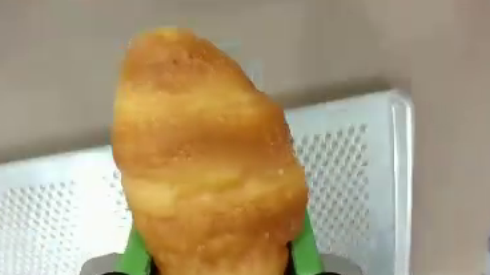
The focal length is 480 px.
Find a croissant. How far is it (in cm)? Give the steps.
Pixel: (203, 146)
Endpoints: (134, 225), (307, 190)
Size in pixels = √((307 - 134)² + (225 - 190)²) = 177 px
Real size ≈ 4.3 cm
Distance = focal length · real size / size in pixels = 480 · 4.3 / 177 = 11.7 cm
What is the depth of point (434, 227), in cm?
35.2
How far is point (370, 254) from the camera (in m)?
0.357
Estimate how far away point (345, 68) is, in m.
0.301
